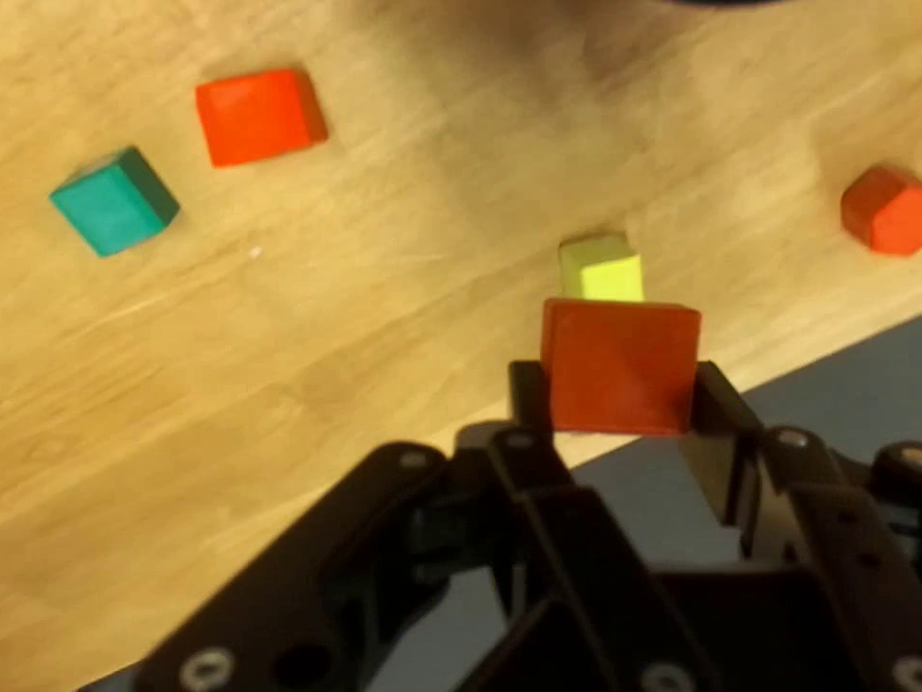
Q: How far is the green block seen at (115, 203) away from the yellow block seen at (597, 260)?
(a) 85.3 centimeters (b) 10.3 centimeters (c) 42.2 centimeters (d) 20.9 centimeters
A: d
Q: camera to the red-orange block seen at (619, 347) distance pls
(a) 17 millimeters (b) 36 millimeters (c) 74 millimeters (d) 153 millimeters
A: d
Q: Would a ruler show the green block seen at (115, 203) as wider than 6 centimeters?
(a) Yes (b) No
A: b
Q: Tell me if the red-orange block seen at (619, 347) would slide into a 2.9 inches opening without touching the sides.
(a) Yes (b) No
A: a
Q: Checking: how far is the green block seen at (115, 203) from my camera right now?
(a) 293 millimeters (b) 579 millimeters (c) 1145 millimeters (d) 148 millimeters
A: a
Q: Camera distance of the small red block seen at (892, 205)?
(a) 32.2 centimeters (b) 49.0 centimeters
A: a
